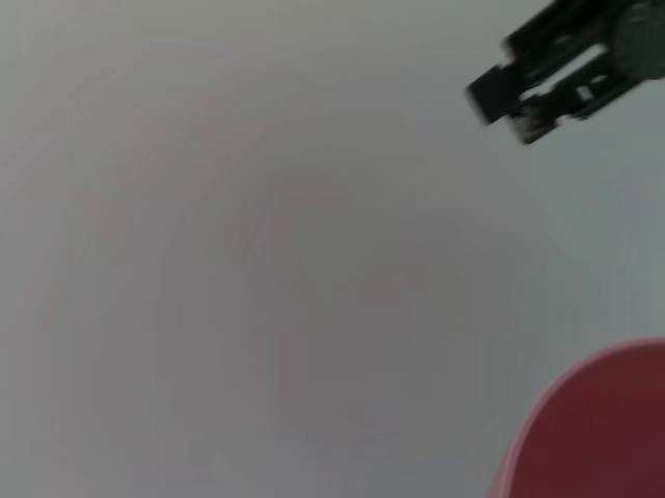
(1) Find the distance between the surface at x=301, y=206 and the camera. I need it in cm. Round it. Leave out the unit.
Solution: 45
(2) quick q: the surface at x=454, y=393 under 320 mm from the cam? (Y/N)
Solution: N.
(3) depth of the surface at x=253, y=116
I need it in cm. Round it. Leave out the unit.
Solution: 46
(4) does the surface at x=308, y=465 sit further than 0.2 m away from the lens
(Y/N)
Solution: Y.
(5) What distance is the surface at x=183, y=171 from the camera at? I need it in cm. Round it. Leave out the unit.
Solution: 43
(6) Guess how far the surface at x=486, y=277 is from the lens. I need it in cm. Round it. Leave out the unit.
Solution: 47
